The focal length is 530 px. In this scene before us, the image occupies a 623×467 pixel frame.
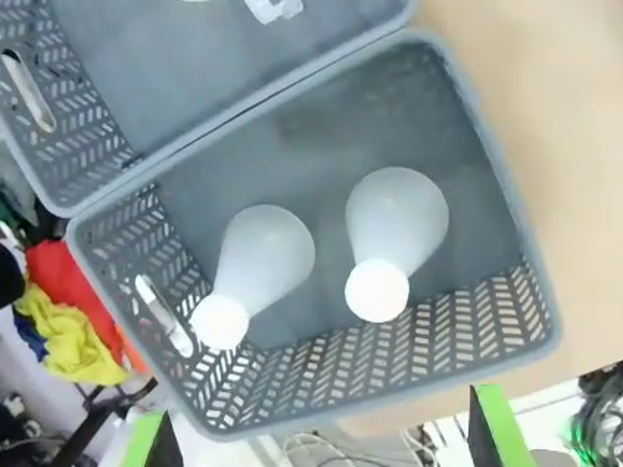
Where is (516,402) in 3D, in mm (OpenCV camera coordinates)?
(274, 219, 651)

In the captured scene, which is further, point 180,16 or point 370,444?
point 370,444

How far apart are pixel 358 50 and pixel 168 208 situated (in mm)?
278

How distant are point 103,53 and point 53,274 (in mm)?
1198

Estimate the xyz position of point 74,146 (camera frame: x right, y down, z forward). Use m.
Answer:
(-0.198, -0.075, 0.417)

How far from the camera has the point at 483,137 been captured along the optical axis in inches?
11.36

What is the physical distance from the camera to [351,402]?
1.265ft

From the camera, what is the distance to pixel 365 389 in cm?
39.3

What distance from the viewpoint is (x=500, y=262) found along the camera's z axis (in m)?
0.44

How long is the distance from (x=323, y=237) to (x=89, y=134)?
22.6 cm

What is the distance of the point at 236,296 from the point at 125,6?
0.898 feet

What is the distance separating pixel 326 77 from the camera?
294mm

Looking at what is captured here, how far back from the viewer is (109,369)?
58.76 inches

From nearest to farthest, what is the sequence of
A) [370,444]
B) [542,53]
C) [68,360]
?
[542,53]
[68,360]
[370,444]

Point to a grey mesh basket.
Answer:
(388, 357)

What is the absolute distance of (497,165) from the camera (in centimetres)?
29.6

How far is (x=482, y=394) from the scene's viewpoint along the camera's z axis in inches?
5.17

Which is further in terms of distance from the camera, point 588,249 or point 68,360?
point 68,360
